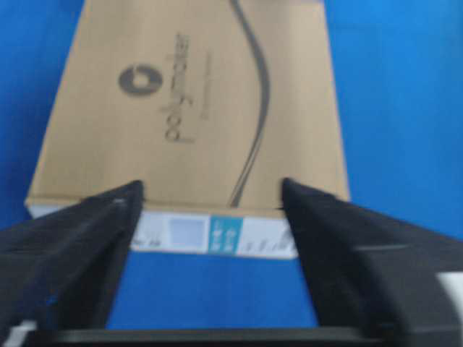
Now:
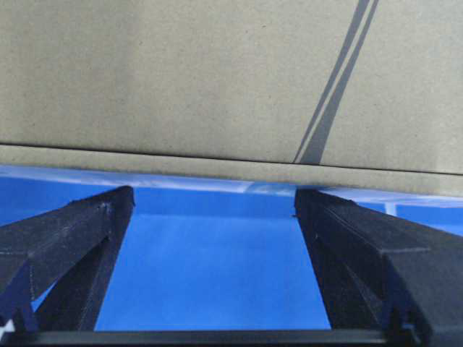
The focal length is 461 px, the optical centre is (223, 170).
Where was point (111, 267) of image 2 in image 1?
on the gripper
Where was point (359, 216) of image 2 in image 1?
on the gripper
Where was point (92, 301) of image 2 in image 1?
on the gripper
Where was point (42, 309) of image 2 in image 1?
on the gripper
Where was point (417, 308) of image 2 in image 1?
on the gripper
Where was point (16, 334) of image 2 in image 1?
on the gripper
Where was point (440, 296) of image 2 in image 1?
on the gripper
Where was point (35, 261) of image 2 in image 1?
on the gripper
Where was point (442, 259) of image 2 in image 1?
on the gripper
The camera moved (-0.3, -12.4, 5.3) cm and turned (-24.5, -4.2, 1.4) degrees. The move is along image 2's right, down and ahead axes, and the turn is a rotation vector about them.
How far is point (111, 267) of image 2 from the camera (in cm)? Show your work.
Same point in image 1: it moves with the camera, so can't triangulate
Depth ≈ 14.2 cm
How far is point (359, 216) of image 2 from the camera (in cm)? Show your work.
Same point in image 1: it moves with the camera, so can't triangulate
Depth ≈ 11.8 cm
